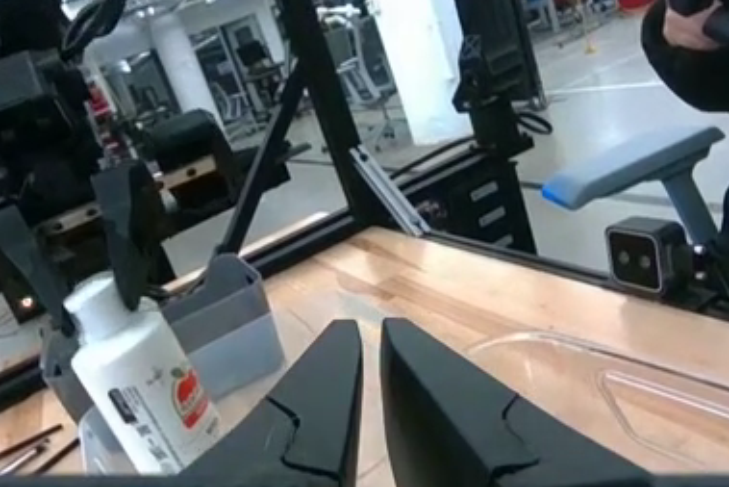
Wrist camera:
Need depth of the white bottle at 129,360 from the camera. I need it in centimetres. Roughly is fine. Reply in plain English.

The white bottle at 129,360 lies at roughly 31 centimetres from the camera.

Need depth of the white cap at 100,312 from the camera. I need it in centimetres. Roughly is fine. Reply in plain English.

The white cap at 100,312 lies at roughly 30 centimetres from the camera.

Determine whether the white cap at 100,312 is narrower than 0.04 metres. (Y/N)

Y.

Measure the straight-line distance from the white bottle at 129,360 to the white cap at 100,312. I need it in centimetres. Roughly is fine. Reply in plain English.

Measured in 3D, the distance from the white bottle at 129,360 to the white cap at 100,312 is 3 centimetres.

